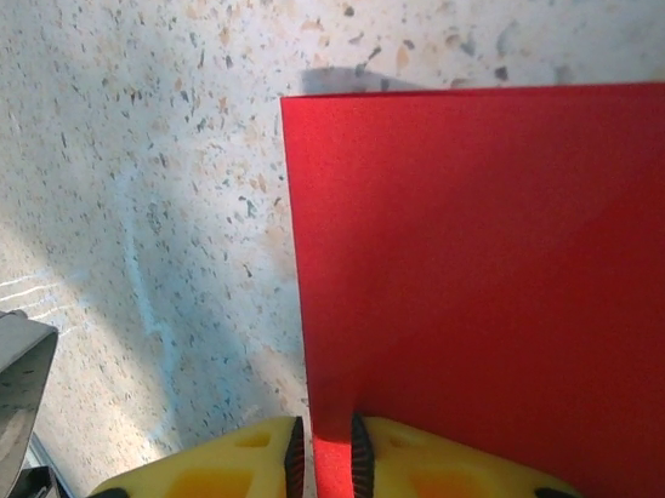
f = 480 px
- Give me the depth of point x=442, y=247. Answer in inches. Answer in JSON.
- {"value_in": 2.6}
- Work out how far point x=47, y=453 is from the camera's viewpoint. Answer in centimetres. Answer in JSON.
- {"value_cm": 41.7}
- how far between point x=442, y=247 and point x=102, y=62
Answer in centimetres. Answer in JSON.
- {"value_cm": 11.3}
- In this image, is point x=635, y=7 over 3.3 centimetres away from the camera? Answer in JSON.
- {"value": true}
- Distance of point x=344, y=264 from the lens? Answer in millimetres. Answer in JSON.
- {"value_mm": 79}
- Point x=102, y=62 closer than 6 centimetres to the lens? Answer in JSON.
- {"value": false}
